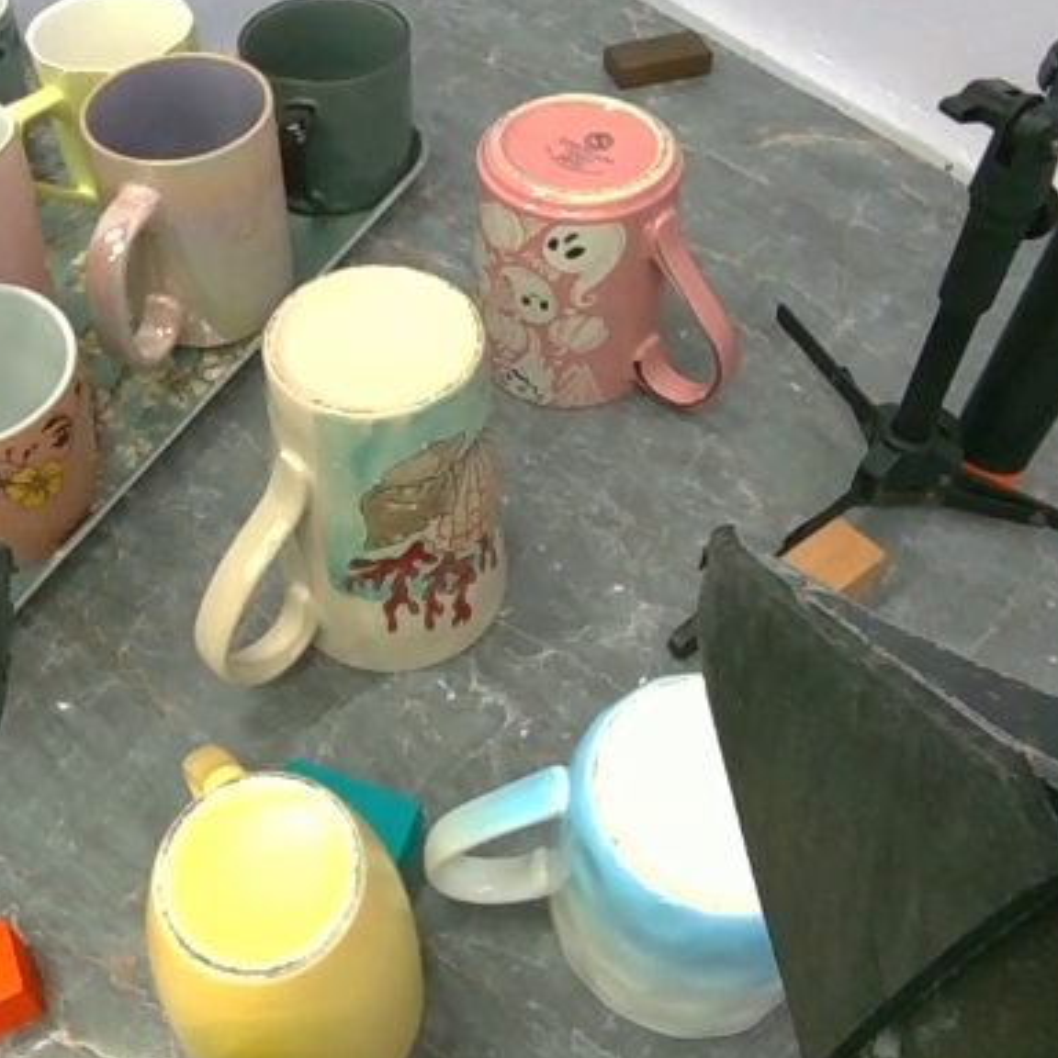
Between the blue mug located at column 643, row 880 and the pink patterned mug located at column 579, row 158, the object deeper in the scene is the pink patterned mug.
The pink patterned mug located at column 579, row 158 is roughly 8.6 centimeters across.
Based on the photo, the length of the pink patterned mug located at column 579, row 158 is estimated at 13.4 centimeters.
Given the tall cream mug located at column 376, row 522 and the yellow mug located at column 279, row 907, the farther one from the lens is the tall cream mug.
